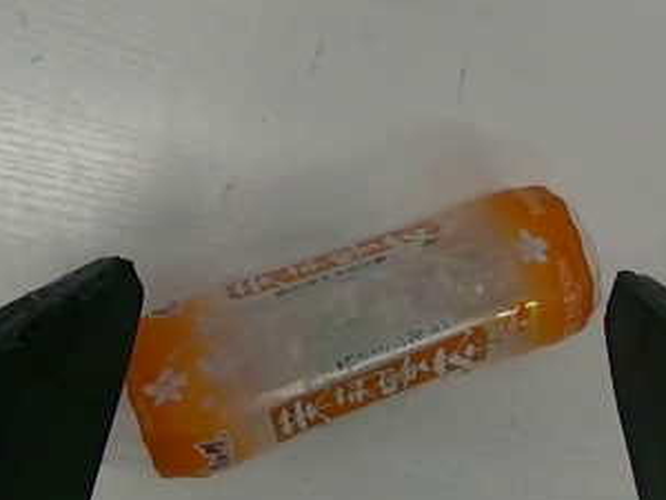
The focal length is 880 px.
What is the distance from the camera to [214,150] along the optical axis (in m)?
0.35

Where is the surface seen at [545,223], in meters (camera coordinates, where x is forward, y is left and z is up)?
(0.320, -0.079, 0.010)

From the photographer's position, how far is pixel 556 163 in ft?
1.25

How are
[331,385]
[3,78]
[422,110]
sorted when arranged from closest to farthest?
[331,385], [3,78], [422,110]

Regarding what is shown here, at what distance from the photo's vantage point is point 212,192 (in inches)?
13.91

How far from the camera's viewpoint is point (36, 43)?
33.7 cm

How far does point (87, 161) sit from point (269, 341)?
106mm

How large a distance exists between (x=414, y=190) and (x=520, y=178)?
49 mm

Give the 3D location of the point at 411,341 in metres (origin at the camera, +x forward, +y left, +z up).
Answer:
(0.309, -0.028, -0.032)

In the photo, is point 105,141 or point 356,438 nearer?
point 105,141

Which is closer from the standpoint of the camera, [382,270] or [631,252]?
[382,270]

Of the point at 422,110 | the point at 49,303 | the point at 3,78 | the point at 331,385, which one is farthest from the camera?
the point at 422,110

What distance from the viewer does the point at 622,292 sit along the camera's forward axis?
14.2 centimetres

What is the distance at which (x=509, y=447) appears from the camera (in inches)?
15.11

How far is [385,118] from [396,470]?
14.8cm

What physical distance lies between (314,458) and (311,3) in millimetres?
187

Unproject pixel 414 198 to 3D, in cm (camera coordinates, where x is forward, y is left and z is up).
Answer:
(36.9, -3.5, 2.2)

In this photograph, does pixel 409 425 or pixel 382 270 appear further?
pixel 409 425

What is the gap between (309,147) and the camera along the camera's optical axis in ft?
1.18

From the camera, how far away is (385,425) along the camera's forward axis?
373 millimetres

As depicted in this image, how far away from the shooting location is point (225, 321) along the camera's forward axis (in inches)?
12.09

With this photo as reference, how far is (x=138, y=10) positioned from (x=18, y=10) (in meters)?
0.04
